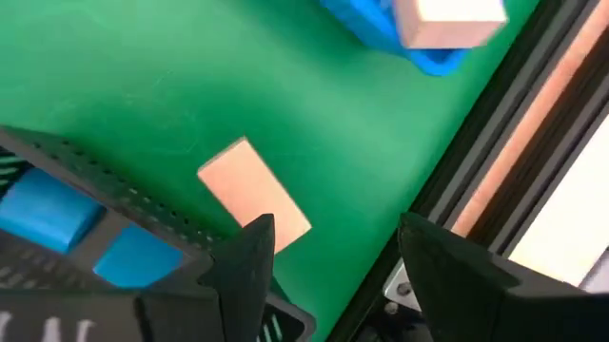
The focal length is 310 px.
- If someone pokes the right side of the small blue block @ (48, 213) from the camera's perspective, does it slide closer or farther with respect to the tan block @ (441, 24)?
- farther
- To push the small blue block @ (48, 213) closer to the tan block @ (441, 24), which way in the camera image should the gripper shove it, right or left?
- right
- If the picture were mirrored top-to-bottom, would the small blue block @ (48, 213) then sit nearer the bottom edge than the tan block @ (441, 24)?
- no
